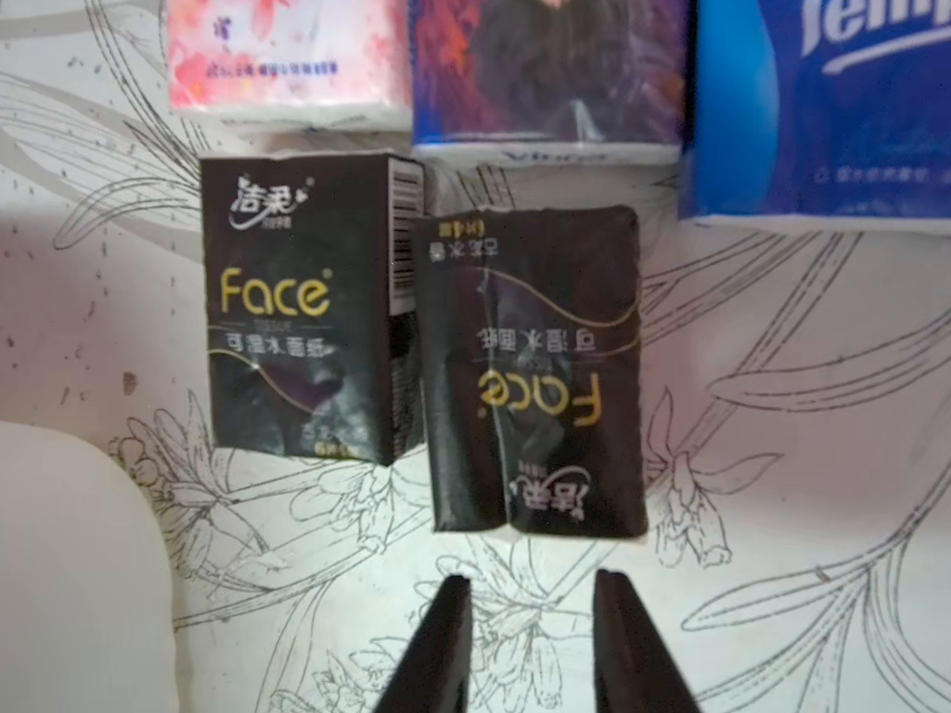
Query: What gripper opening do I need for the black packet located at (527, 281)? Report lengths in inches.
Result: Something like 1.7 in.
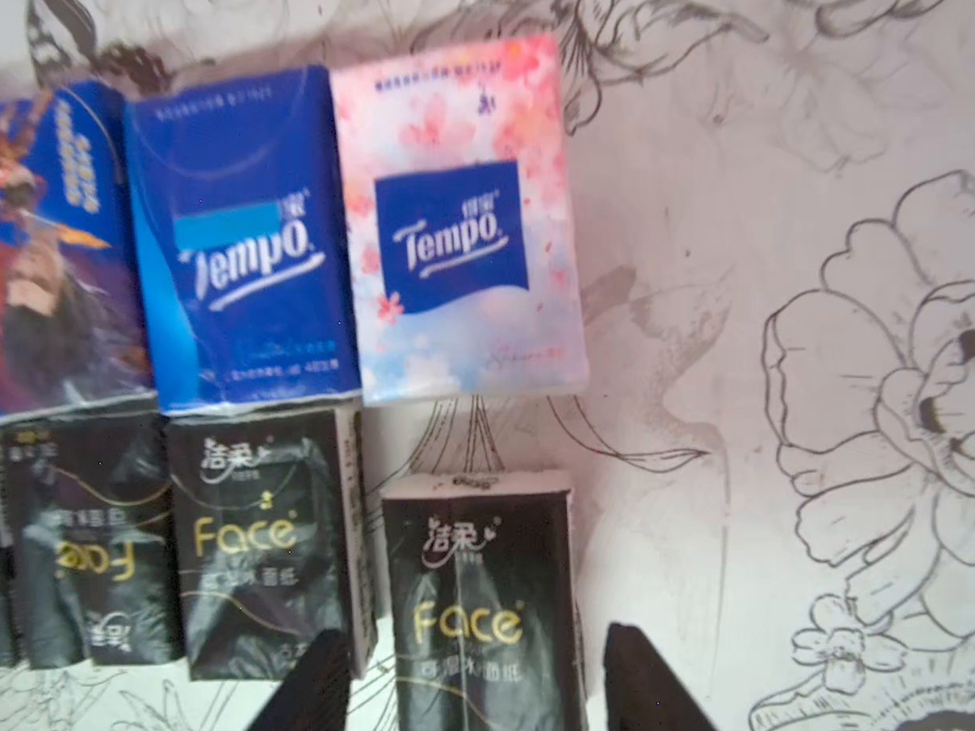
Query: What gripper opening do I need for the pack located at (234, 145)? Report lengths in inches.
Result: Something like 2.0 in.
